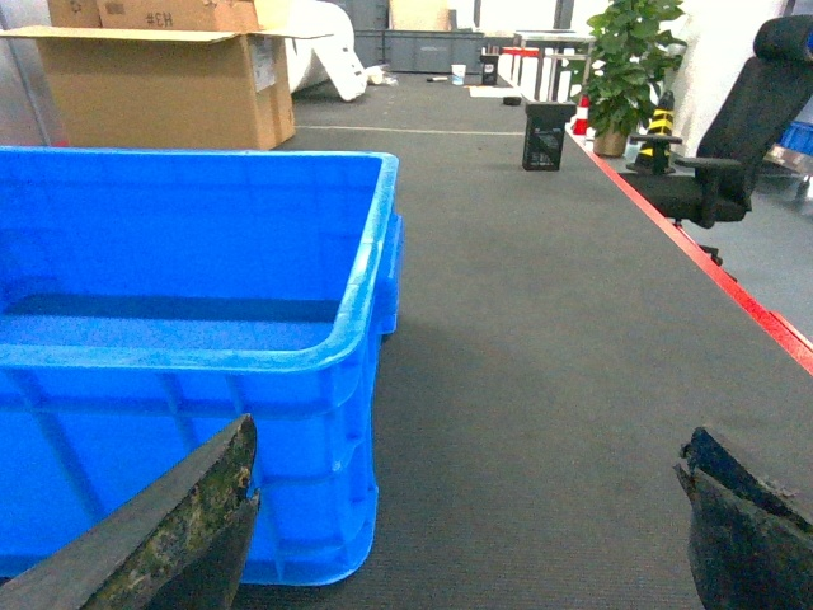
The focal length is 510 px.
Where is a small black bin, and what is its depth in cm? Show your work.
Location: (548, 134)
Edge pixels: (546, 170), (550, 103)
Span in pixels = √((550 − 546)² + (170 − 103)²) = 67 px
True span ≈ 13.3 cm
Depth = focal length × true span ÷ span in pixels = 510 × 13.3 ÷ 67 = 101.2 cm
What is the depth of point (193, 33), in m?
0.976
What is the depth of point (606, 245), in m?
0.757
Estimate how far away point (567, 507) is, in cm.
34.6
